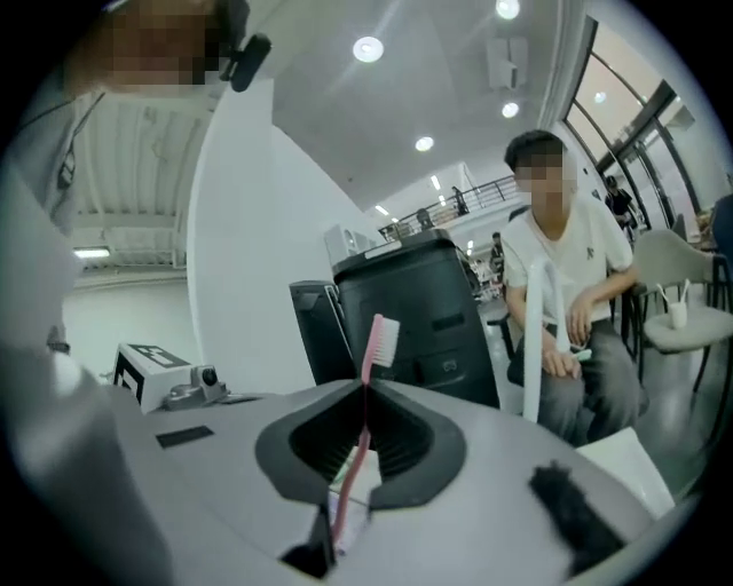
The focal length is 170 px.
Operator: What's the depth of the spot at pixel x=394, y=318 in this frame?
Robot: 614 mm
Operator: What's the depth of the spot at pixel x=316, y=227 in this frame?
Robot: 2013 mm
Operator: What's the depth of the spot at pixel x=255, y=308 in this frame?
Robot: 370 mm
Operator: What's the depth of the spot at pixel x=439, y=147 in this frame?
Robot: 3877 mm
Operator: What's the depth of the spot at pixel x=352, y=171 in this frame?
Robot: 4351 mm
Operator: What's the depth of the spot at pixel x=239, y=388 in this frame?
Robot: 288 mm
